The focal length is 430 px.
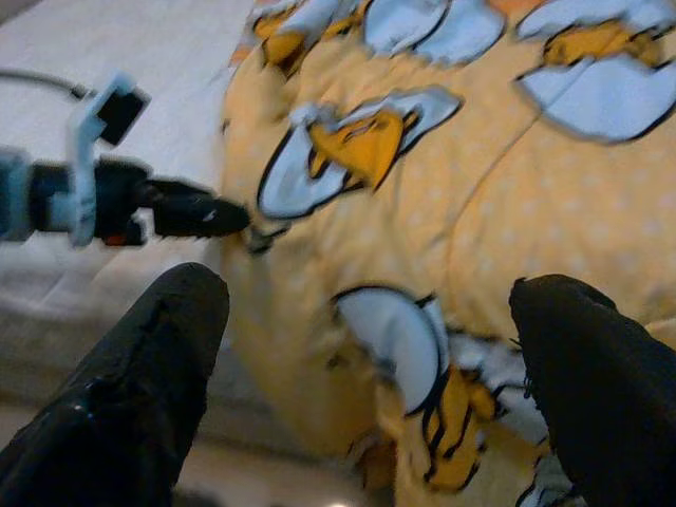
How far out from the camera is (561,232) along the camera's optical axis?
0.305 m

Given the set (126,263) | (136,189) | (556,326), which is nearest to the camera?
(556,326)

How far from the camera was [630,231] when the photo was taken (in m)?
0.291

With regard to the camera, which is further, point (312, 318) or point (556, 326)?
point (312, 318)

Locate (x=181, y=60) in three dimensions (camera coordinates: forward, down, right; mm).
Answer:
(638, -284, -234)

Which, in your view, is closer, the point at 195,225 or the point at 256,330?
the point at 195,225

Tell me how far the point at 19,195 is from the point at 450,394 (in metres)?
0.325

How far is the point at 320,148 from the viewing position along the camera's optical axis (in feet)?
1.127

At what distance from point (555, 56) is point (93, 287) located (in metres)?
0.548

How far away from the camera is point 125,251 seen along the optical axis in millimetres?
457

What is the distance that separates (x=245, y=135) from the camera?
1.160ft

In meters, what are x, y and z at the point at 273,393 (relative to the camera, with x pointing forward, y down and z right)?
(0.424, 0.143, -0.063)

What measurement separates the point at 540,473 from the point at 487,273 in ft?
0.845

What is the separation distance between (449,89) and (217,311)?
0.380 m

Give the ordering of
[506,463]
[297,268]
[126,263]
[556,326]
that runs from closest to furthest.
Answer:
[556,326] → [297,268] → [506,463] → [126,263]

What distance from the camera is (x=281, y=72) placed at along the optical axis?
450 millimetres

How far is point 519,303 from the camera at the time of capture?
100 mm

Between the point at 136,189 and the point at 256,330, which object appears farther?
the point at 256,330

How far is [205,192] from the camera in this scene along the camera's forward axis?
31.3 cm

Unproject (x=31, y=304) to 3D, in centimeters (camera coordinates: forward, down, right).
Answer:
(55.4, 7.1, -39.8)

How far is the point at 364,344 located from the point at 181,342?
11.18 inches

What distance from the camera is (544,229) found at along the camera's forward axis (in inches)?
12.15

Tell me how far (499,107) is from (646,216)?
15.1cm
